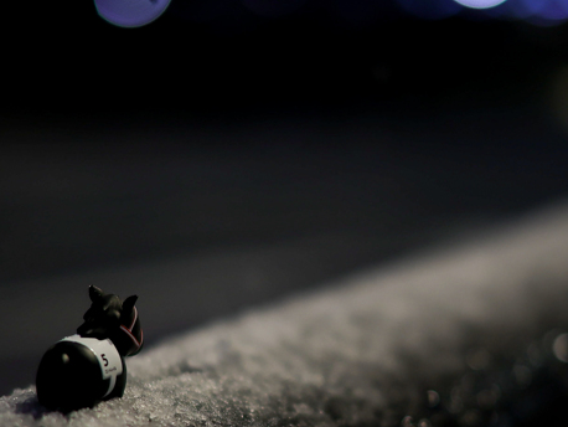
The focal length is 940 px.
<question>longest dimension the small figurine located at (91, 355)</question>
<answer>Roughly 3.2 centimeters at its longest.</answer>
<question>What distance is the small figurine located at (91, 355) from the camera at?</question>
<answer>I'd say 21.4 centimeters.</answer>
